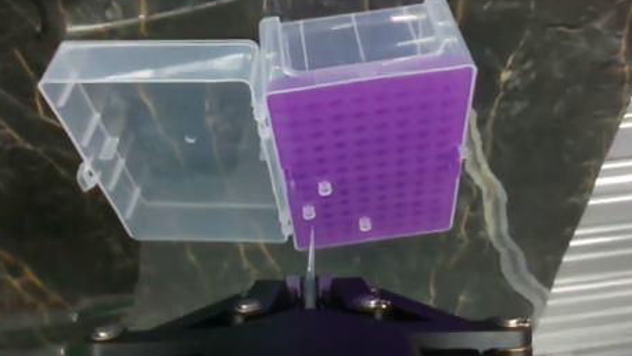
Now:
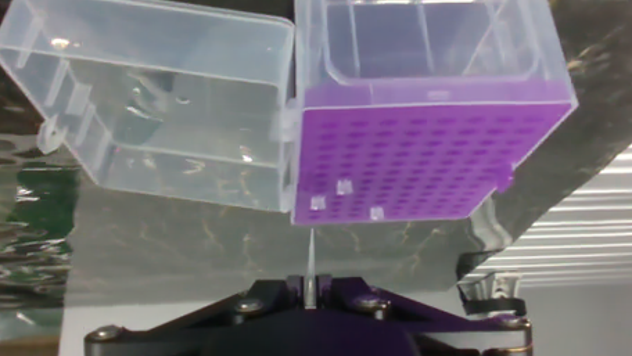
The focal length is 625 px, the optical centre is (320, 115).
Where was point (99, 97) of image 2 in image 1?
[126, 150]
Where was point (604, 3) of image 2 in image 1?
[504, 9]
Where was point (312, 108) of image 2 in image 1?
[272, 93]
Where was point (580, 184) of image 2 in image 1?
[578, 219]
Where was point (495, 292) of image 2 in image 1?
out of view
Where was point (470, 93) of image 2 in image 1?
[391, 70]
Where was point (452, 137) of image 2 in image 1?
[394, 117]
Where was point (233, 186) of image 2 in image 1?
[244, 226]
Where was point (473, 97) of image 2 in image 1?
[393, 72]
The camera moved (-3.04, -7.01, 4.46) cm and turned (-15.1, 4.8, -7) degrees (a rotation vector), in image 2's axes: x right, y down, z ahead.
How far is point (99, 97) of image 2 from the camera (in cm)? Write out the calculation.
Match in image 1: (126, 150)
Lens distortion: small
With the camera's turn undone = (126, 150) rotated by (15.1, -4.8, 7) degrees = (68, -47)
Shift in y = -47 − 97 = -144 px
Pixels from centre = -47 − 115 = -162 px
Depth = (focal length × move down − pixels from centre × move ahead) / shift = (625 × (-7.01) − (-162) × 4.46) / (-144) = (-4381.25 − (-722.52)) / (-144) = -3658.73 / (-144) = 25.4 cm
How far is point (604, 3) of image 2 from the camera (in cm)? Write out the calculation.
Match in image 1: (504, 9)
Lens distortion: small
With the camera's turn undone = (504, 9) rotated by (15.1, -4.8, 7) degrees = (483, -145)
Shift in y = -145 − 3 = -148 px
Pixels from centre = -145 − 115 = -260 px
Depth = (focal length × move down − pixels from centre × move ahead) / shift = (625 × (-7.01) − (-260) × 4.46) / (-148) = (-4381.25 − (-1159.6)) / (-148) = -3221.65 / (-148) = 21.8 cm
